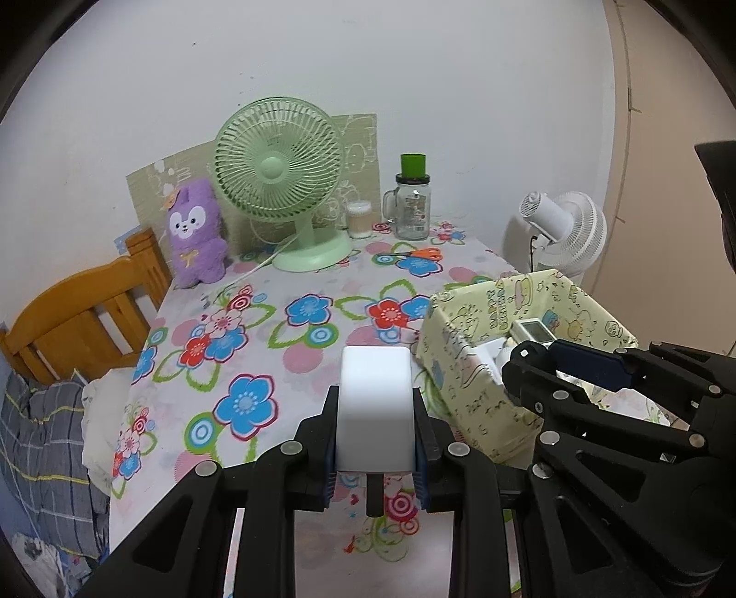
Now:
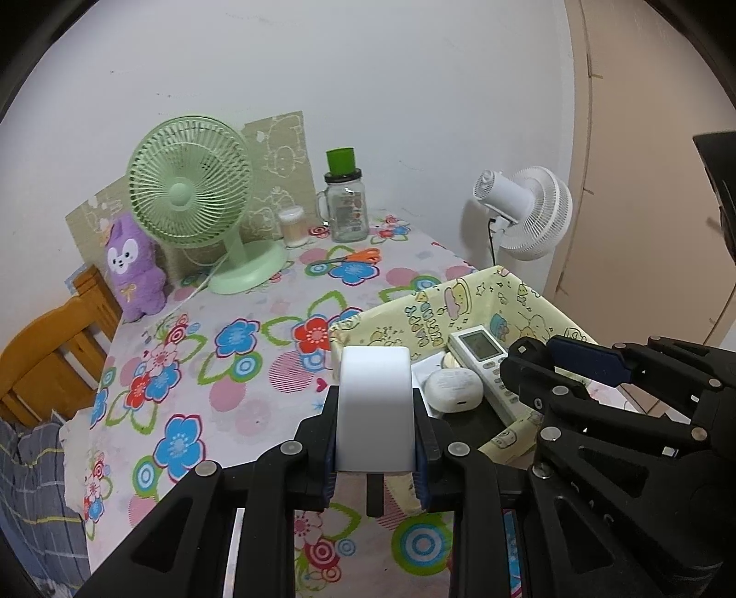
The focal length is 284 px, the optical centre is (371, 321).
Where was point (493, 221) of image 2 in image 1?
[535, 238]
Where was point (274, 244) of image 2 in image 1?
[340, 232]
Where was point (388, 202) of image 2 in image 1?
[445, 209]
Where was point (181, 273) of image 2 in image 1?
[240, 249]
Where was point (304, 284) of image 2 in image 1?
[373, 270]
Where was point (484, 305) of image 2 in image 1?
[540, 301]
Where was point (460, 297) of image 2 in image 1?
[525, 290]
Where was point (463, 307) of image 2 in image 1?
[526, 299]
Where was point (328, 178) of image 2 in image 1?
[399, 179]
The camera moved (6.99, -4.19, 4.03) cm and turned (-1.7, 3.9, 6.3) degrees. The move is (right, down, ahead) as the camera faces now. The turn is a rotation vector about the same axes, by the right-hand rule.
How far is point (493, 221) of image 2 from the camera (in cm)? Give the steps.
Match in image 1: (535, 238)
Lens distortion: too large to triangulate
Estimated depth ≈ 68.3 cm
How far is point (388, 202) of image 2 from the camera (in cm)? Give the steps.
Match in image 1: (445, 209)
Lens distortion: too large to triangulate
Estimated depth ≈ 68.8 cm
